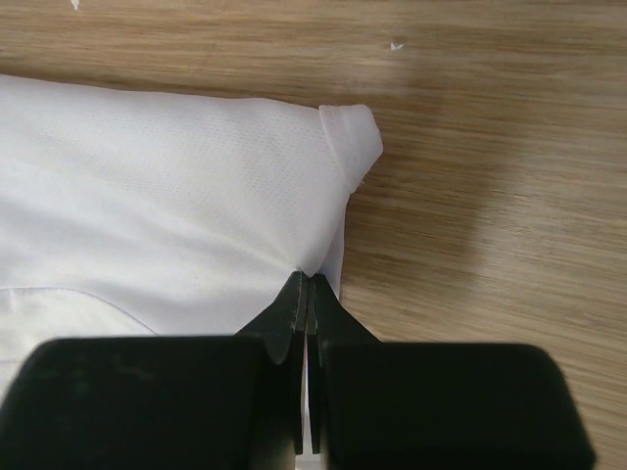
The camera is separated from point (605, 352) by 12.9 centimetres.
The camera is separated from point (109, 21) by 13.6 centimetres.
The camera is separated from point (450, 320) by 14.5 centimetres.
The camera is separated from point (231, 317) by 18.5 centimetres.
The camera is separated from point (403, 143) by 12.1 centimetres.
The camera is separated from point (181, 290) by 18.7 centimetres.
